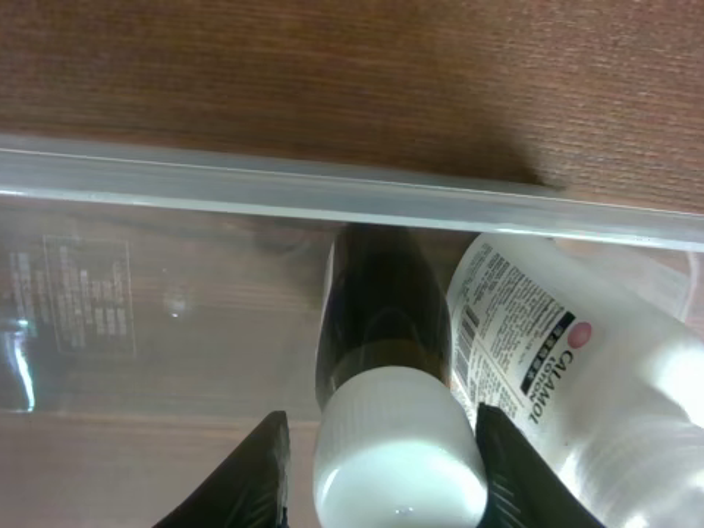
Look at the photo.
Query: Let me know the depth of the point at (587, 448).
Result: Approximately 9.7cm.
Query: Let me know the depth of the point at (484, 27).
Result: Approximately 16.2cm.
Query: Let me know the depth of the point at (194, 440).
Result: Approximately 21.2cm.
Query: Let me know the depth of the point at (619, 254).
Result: Approximately 19.2cm.
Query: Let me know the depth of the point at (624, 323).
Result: Approximately 10.1cm.
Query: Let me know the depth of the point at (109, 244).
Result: Approximately 18.0cm.
